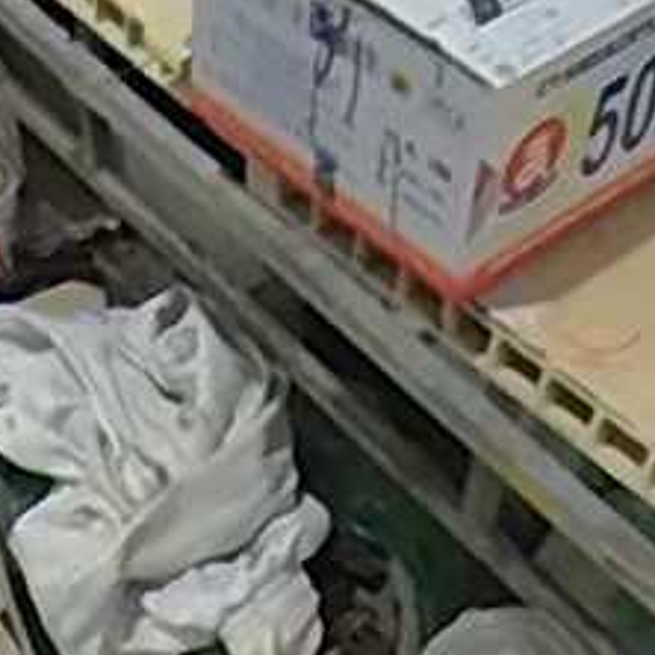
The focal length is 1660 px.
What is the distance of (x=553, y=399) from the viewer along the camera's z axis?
90.3cm

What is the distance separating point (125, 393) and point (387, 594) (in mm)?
262

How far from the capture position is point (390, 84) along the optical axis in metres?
0.867

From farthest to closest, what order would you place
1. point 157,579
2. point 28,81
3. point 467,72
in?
point 28,81
point 157,579
point 467,72

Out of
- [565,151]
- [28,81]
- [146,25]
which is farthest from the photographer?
[28,81]

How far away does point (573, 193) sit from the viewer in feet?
3.101

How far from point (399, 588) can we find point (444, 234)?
47.4 centimetres

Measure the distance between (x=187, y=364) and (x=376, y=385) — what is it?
0.154m

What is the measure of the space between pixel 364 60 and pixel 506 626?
1.528 feet

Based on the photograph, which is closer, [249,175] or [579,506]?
[579,506]

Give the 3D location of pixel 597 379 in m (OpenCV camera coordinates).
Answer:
(0.140, 0.027, 0.868)

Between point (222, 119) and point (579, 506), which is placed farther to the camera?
point (222, 119)

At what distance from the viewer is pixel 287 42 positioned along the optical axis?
0.916 m

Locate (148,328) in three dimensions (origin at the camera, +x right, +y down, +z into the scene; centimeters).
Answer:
(-14.5, 0.1, 134.1)

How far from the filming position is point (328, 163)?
93.2 cm

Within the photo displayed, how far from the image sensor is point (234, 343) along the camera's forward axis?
4.310 feet

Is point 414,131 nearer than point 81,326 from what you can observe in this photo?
Yes

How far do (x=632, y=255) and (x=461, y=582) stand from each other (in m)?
0.428

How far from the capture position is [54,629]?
1.230 m

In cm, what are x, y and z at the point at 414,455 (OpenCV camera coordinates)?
(6.5, 9.6, 123.5)

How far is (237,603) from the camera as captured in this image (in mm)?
1207

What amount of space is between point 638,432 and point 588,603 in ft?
0.997

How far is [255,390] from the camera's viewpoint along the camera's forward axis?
50.94 inches
